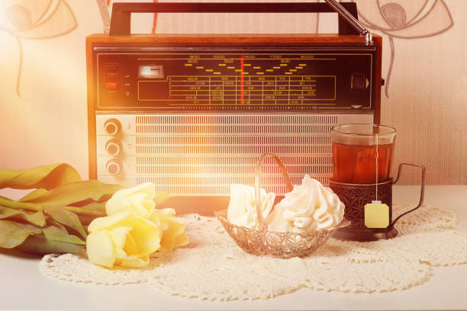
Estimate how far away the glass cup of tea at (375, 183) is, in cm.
92.4
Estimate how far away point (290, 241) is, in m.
0.812
